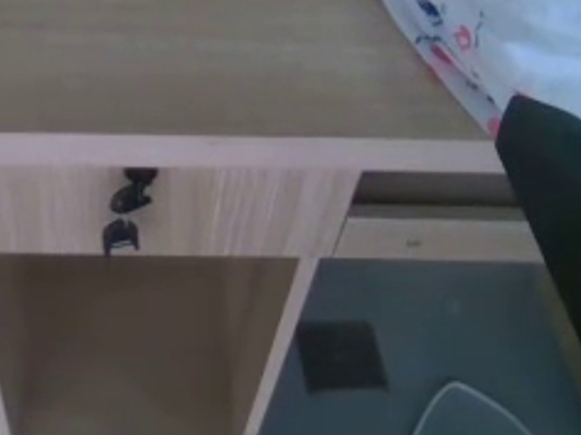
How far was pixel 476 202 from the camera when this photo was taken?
621mm

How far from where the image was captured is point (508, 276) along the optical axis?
1.362m

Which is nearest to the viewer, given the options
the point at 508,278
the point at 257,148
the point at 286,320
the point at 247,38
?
the point at 257,148

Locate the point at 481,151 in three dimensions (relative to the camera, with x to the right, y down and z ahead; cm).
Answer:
(10.9, -4.0, 52.2)

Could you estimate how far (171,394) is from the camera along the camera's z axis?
0.991 m

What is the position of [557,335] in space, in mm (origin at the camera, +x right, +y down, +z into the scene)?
(373, 169, 1313)

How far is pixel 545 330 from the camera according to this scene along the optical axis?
51.53 inches

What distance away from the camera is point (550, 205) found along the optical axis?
0.126 m

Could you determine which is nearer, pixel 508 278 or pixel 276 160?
pixel 276 160

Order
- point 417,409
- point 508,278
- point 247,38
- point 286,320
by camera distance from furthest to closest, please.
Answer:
point 508,278, point 417,409, point 286,320, point 247,38

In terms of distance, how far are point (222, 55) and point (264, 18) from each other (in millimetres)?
50

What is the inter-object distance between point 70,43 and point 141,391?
575mm

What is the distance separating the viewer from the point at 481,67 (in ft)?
1.626

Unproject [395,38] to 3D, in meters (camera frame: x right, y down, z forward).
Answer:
(0.067, -0.120, 0.567)

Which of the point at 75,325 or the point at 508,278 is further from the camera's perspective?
the point at 508,278

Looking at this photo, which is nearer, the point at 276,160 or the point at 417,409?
the point at 276,160

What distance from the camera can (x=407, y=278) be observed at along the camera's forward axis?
1.316 meters

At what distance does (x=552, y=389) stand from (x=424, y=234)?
72.0 cm

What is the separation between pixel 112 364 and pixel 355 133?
0.597m

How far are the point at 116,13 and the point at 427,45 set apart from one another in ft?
0.667

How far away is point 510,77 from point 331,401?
76.7 centimetres

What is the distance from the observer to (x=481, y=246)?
2.111ft

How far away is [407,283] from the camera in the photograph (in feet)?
4.267
